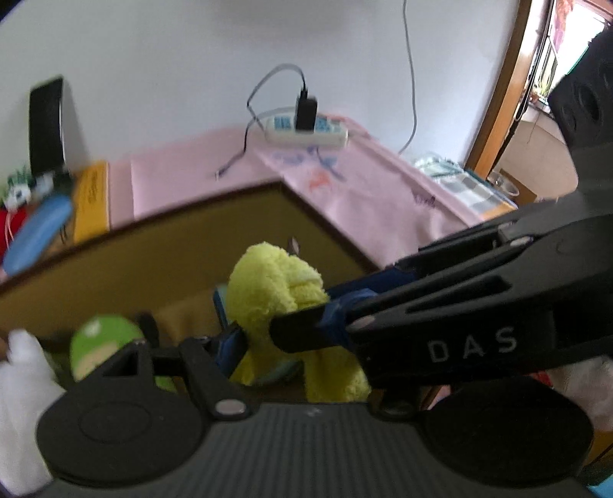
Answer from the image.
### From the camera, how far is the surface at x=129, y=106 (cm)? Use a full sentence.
In camera coordinates, the surface at x=129, y=106 has a depth of 38cm.

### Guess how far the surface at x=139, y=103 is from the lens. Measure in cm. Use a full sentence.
The camera is separated from the surface at x=139, y=103 by 39cm.

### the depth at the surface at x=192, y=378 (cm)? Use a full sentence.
Looking through the camera, the surface at x=192, y=378 is about 7cm away.

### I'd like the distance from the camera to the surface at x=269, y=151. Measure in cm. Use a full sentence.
Seen from the camera, the surface at x=269, y=151 lies at a depth of 51cm.

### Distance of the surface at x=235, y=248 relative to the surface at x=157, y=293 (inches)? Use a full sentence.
distance from the surface at x=157, y=293 to the surface at x=235, y=248 is roughly 3in

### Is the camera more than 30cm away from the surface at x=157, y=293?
no

